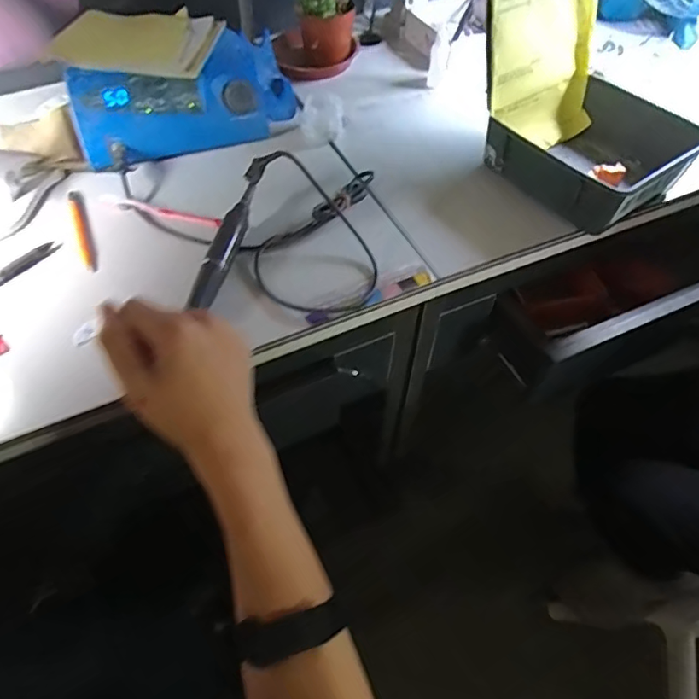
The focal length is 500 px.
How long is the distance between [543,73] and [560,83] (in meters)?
0.039

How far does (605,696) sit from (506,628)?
19.6cm

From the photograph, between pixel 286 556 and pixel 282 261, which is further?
pixel 282 261

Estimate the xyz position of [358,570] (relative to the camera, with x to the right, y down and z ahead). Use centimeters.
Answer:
(1.5, 43.2, 96.7)

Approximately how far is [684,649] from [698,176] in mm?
847

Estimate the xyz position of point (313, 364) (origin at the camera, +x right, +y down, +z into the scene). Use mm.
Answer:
(-39, 16, 540)

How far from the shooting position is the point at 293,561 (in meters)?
0.308

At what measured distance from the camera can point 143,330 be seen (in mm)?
310

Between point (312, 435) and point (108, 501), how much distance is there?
24.0cm

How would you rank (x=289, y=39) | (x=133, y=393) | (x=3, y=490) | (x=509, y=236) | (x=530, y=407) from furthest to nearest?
(x=530, y=407)
(x=289, y=39)
(x=509, y=236)
(x=3, y=490)
(x=133, y=393)

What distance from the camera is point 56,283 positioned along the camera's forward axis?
1.699 feet

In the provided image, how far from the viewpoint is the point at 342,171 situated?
1.899 feet

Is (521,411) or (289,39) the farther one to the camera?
(521,411)

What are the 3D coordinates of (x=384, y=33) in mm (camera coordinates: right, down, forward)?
(49, -459, 760)

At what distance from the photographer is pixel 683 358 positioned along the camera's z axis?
0.797 meters

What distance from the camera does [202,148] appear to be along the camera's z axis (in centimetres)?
59.4

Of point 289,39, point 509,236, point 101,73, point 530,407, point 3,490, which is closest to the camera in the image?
point 3,490

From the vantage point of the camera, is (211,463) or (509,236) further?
(509,236)

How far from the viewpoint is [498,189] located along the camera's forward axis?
597mm

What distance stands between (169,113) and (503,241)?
41.1 centimetres

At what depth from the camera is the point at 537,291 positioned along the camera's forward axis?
62.8cm

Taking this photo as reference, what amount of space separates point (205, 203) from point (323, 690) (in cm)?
50.1

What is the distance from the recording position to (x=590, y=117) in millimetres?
616
